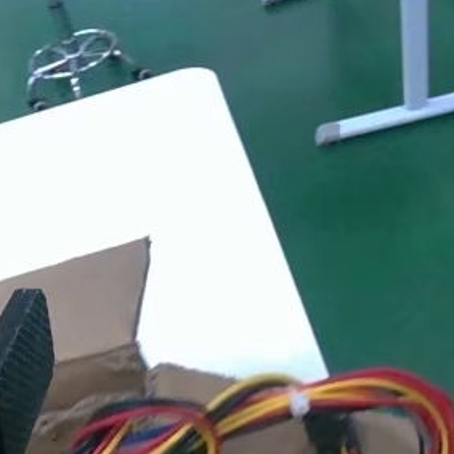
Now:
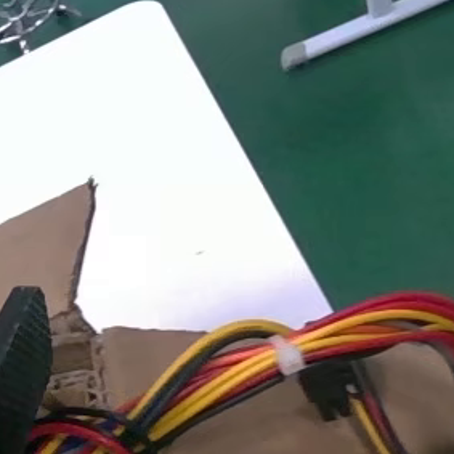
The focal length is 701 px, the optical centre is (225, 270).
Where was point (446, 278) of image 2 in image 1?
[442, 369]
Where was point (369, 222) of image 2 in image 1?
[376, 303]
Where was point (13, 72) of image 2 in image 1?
[65, 117]
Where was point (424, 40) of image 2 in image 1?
[453, 139]
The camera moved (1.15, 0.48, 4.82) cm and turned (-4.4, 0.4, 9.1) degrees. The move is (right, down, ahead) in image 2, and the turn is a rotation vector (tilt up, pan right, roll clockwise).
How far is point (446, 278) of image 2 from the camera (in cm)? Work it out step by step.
Same point in image 1: (442, 369)
Lens distortion: small
Corrected for the turn = (442, 369) rotated by (4.4, -0.4, -9.1) degrees = (444, 280)
Disparity in x = 444 − 446 = -2 px, too small to triangulate
Depth by eye ≈ 128.4 cm
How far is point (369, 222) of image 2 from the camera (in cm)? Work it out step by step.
Same point in image 1: (376, 303)
Lens distortion: small
Corrected for the turn = (376, 303) rotated by (4.4, -0.4, -9.1) degrees = (370, 225)
Disparity in y = 225 − 222 = 3 px, too small to triangulate
Depth by eye ≈ 142.0 cm
